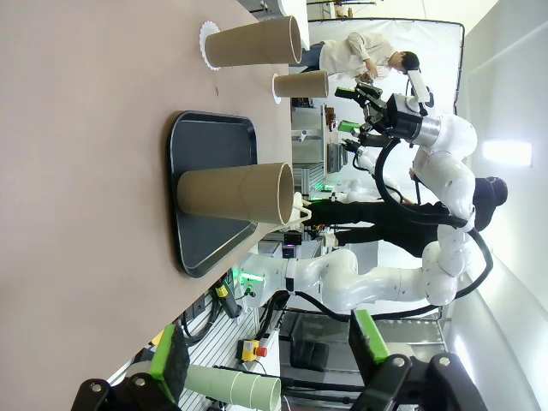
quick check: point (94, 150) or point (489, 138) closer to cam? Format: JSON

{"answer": "point (94, 150)"}

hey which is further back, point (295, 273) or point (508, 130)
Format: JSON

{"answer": "point (508, 130)"}

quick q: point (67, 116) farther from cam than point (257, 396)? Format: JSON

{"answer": false}

